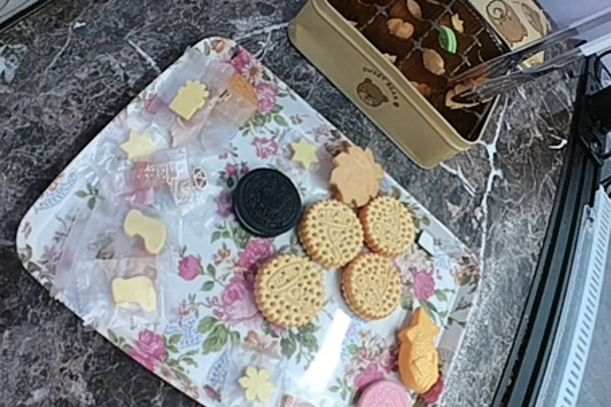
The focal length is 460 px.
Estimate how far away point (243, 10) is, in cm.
34.9
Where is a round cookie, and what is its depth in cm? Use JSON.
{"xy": [330, 230], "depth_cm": 31.4}
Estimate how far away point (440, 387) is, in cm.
32.5
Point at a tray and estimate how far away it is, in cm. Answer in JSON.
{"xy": [192, 346], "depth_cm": 25.1}
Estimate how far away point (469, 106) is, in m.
0.384
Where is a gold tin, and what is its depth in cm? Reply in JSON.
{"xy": [341, 44], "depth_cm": 34.4}
